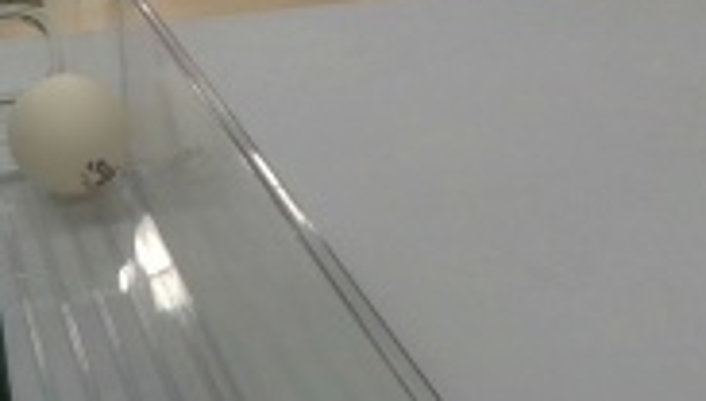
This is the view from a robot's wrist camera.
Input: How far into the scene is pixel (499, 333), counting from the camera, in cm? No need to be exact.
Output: 25 centimetres
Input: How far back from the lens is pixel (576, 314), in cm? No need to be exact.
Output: 26 centimetres
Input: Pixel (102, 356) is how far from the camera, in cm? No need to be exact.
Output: 23 centimetres
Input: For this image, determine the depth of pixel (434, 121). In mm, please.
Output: 360 millimetres
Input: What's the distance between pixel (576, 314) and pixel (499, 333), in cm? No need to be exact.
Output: 3 centimetres
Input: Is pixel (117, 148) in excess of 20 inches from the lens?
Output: no
